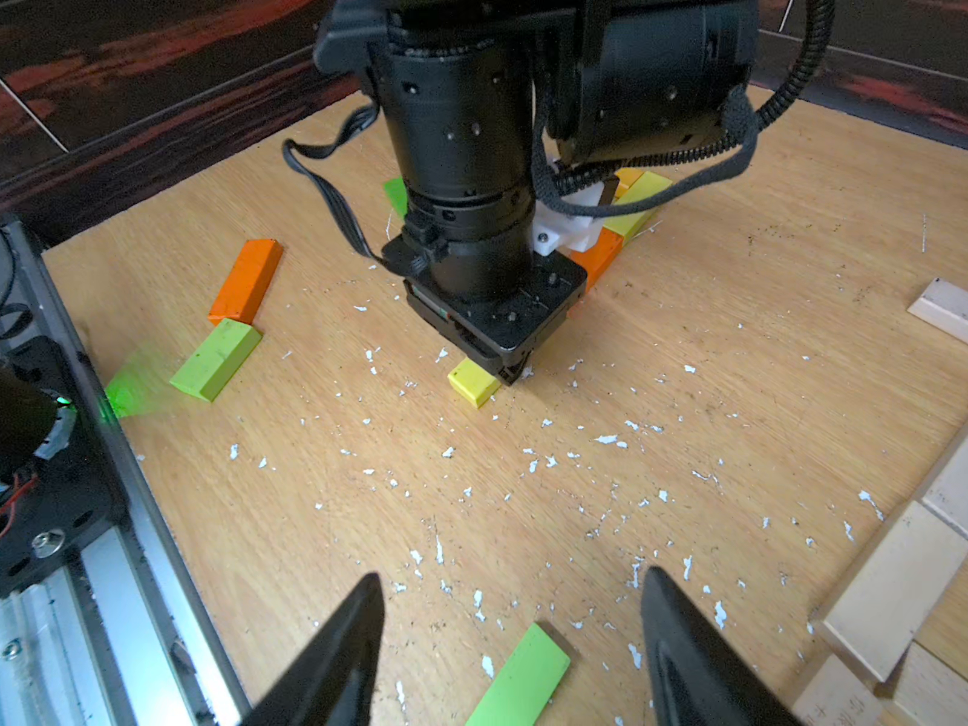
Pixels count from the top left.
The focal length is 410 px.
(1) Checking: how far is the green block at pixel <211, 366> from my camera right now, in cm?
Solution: 30.8
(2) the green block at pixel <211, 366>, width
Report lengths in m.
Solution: 0.035
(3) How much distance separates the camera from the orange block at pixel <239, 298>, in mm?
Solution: 343
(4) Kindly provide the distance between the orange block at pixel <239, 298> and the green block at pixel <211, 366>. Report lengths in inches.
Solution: 2.5
